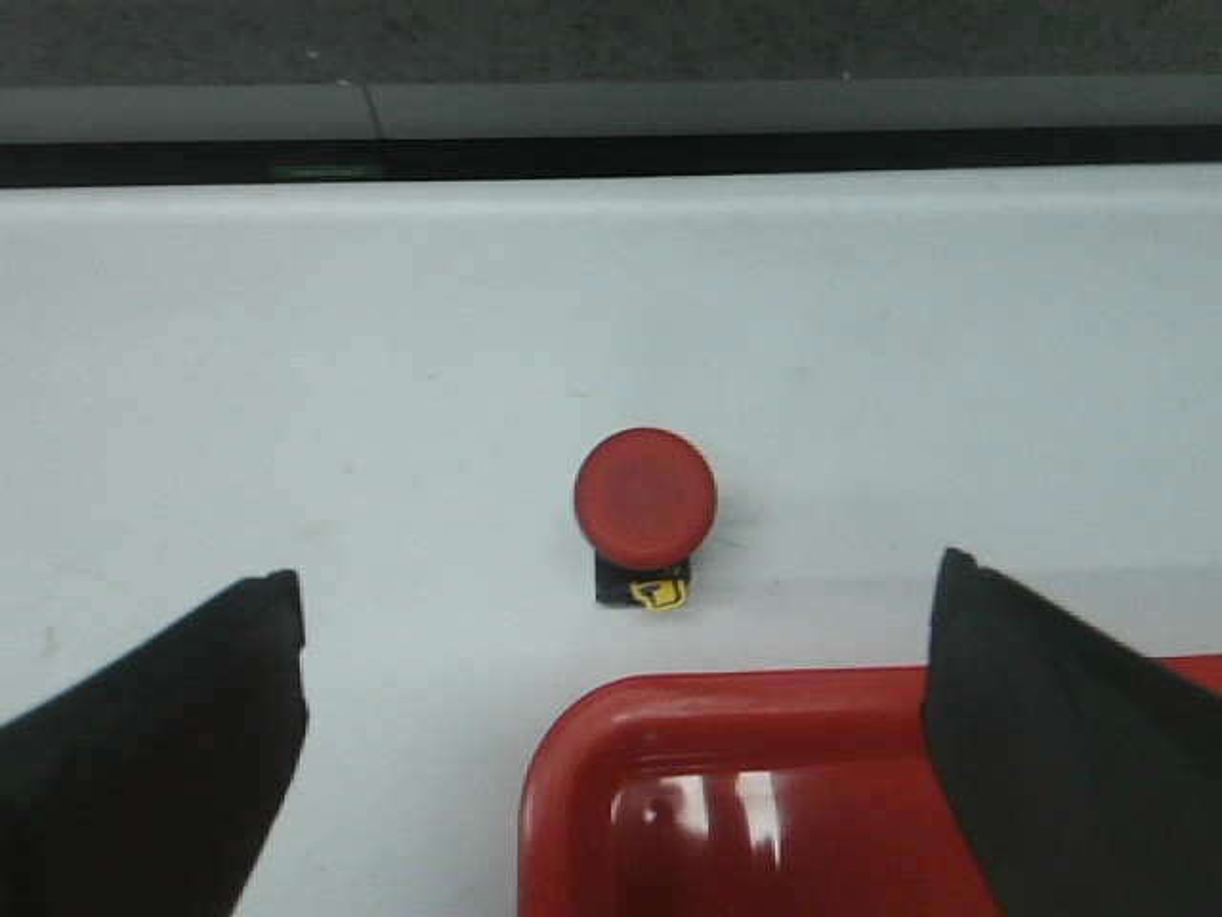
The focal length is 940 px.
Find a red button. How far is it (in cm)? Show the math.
Position in the image: (648, 497)
Endpoints: (645, 428), (645, 570)
Size in the image = 570 - 428 = 142 px
Physical size: about 3.6 cm
Depth = focal length * physical size / size in the image = 940 * 3.6 / 142 = 23.8 cm
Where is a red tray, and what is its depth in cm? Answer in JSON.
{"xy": [575, 767], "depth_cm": 25.4}
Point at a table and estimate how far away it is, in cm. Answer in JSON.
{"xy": [384, 383], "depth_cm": 32.4}
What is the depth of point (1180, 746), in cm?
7.2
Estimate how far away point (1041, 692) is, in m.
0.091
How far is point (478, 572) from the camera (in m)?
0.302
